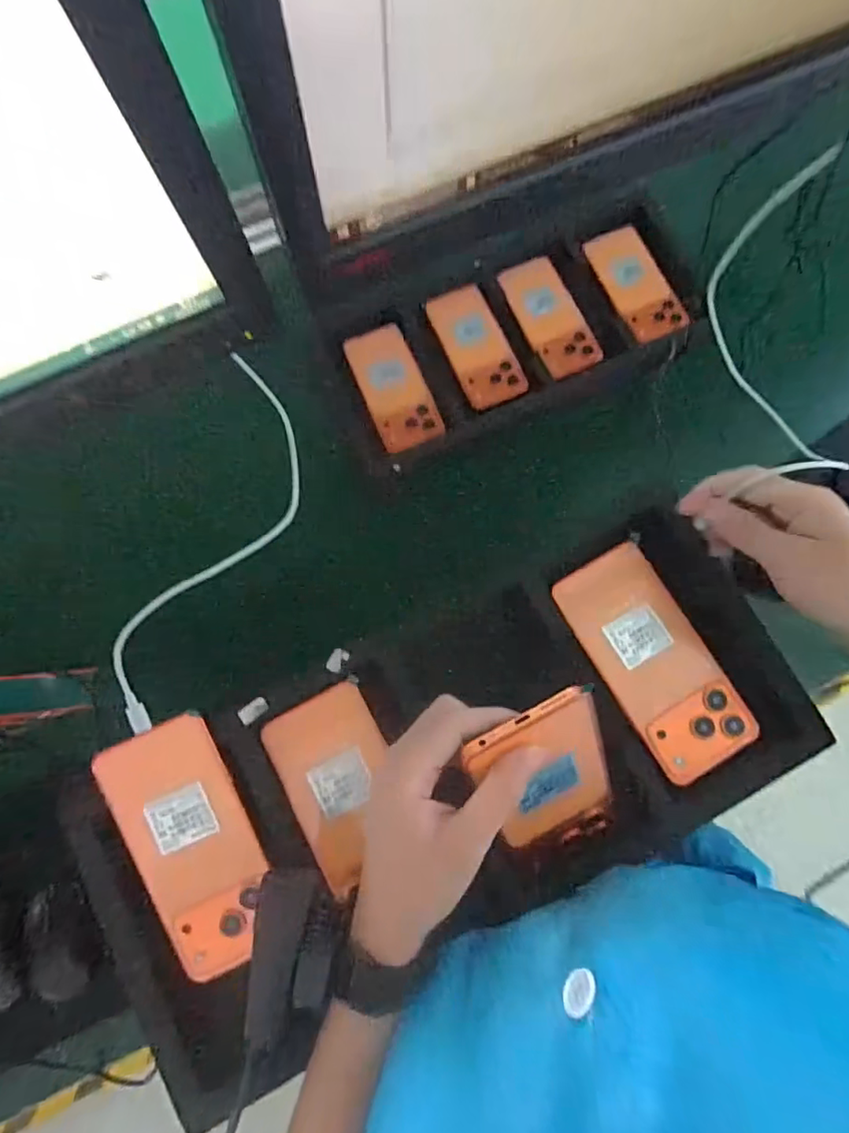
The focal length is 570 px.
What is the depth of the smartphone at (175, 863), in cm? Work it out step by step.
Edge pixels: (141, 733), (248, 960)
Real span across the line of sight ≈ 16.5 cm
Span in pixels = √((248 − 141)² + (960 − 733)²) = 251 px
Distance = focal length × real span / span in pixels = 570 × 16.5 / 251 = 37.5 cm
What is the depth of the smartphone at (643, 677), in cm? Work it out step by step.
Edge pixels: (589, 562), (721, 763)
Real span across the line of sight ≈ 17.4 cm
Span in pixels = √((721 − 589)² + (763 − 562)²) = 240 px
Distance = focal length × real span / span in pixels = 570 × 17.4 / 240 = 41.3 cm
